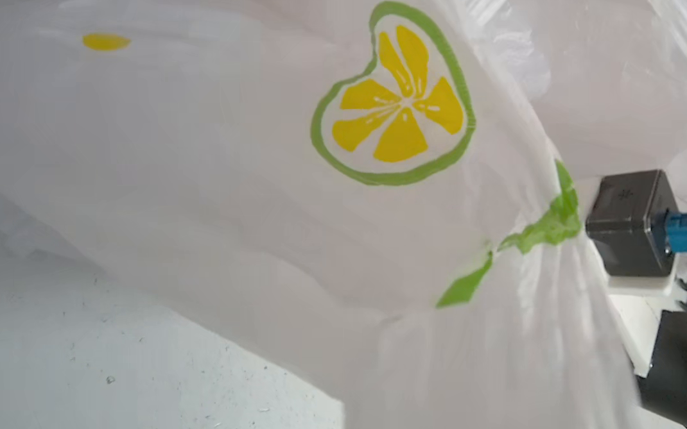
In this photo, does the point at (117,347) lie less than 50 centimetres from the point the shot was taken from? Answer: Yes.
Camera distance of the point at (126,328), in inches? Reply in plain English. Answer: Seen from the camera, the point at (126,328) lies at a depth of 11.2 inches.
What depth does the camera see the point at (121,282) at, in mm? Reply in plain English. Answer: The z-distance from the camera to the point at (121,282) is 291 millimetres.
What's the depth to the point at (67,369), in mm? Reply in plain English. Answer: The camera sees the point at (67,369) at a depth of 275 millimetres.
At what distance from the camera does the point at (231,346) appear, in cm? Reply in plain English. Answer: The z-distance from the camera to the point at (231,346) is 29.7 centimetres.
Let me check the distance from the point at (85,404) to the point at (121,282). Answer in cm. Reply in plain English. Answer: distance from the point at (85,404) to the point at (121,282) is roughly 5.8 centimetres
